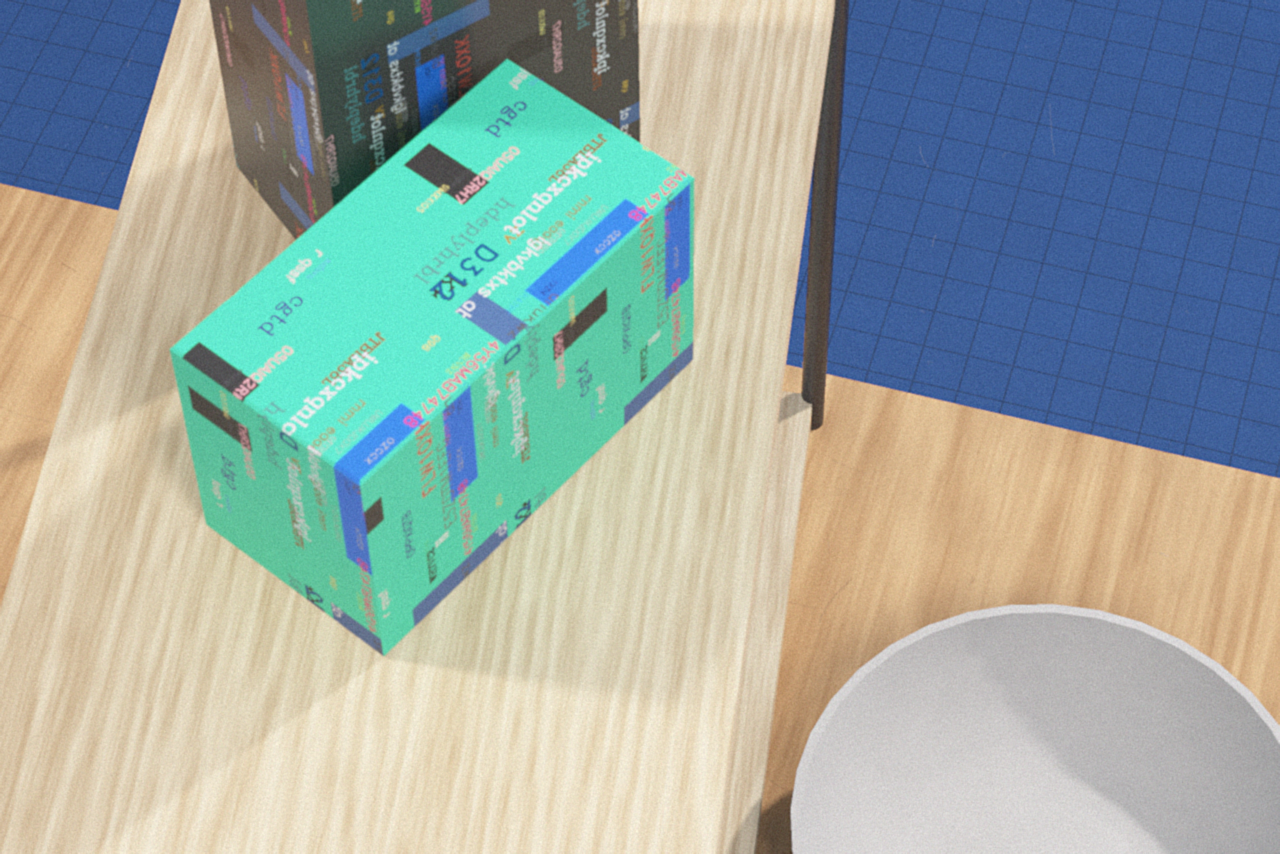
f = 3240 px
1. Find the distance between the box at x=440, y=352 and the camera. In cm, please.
About 77.2 centimeters
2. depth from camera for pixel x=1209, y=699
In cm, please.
About 102.3 centimeters
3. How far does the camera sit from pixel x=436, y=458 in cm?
About 77.4 centimeters
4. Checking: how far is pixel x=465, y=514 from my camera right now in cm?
About 80.3 centimeters
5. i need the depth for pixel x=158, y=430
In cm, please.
About 85.3 centimeters
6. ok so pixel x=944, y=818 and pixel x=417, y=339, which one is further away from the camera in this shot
Pixel x=944, y=818
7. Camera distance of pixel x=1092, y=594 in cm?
About 109.2 centimeters
